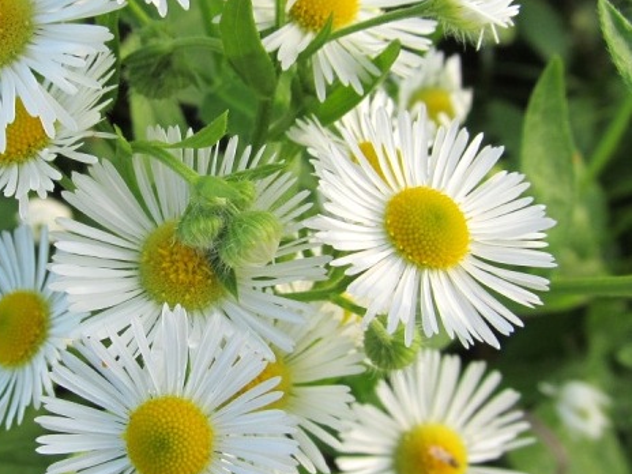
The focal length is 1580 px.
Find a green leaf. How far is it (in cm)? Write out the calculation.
Pixel: (550, 147)
Edges: (552, 59), (556, 236)
Size in the image = √((556 - 552)² + (236 - 59)²) = 177 px
Actual size ≈ 1.5 cm
Distance = focal length × actual size / size in the image = 1580 × 1.5 / 177 = 13.4 cm
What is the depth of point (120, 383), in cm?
11.3
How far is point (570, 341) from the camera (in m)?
0.163
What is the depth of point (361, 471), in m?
0.132
